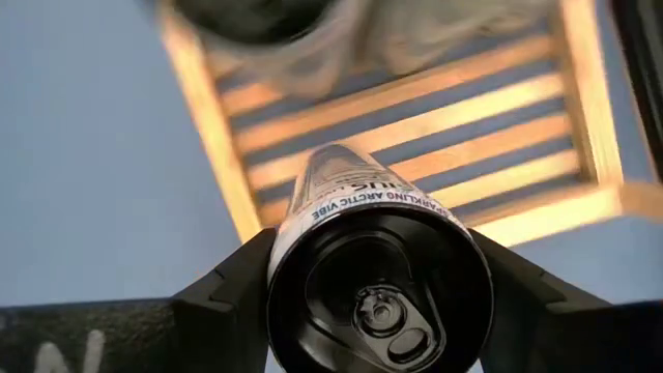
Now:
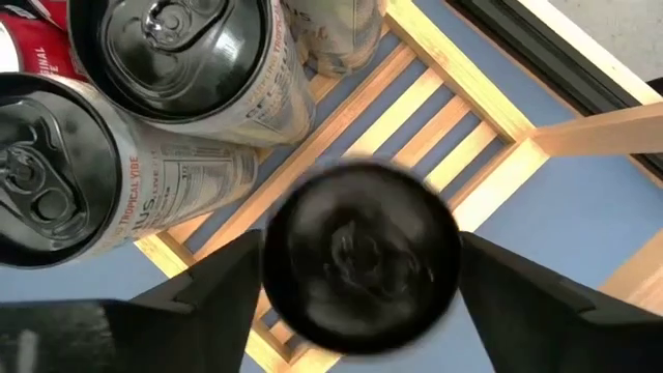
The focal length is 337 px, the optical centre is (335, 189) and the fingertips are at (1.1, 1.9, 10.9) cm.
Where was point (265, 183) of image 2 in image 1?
[343, 98]
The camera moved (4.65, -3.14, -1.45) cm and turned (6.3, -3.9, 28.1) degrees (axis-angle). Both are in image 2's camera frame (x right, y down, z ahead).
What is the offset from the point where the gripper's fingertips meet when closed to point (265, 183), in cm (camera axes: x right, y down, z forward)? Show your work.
Match in image 1: (343, 98)
Lens distortion: small
With the camera's turn undone = (343, 98) rotated by (-6.3, 3.9, -28.1) degrees = (331, 137)
Disparity in x = 331 - 265 = 66 px
Pixels from centre = 331 - 335 = -4 px
Depth = (focal length × move right - pixels from centre × move ahead) / disparity = (337 × 4.65 - (-4) × (-1.45)) / 66 = (1567.05 - 5.8) / 66 = 1561.25 / 66 = 23.7 cm
Right of the camera = (x - centre x) × depth / focal length = (265 - 335) × 23.7 / 337 = -4.9 cm
Down from the camera = (y - centre y) × depth / focal length = (183 - 189) × 23.7 / 337 = -0.4 cm
From the fingertips = (right, down, depth) - fingertips = (-4.9, -0.4, 23.7) - (1.1, 1.9, 10.9) = (-6.0, -2.3, 12.8) cm
If I closed now, would that point be between the fingertips? no
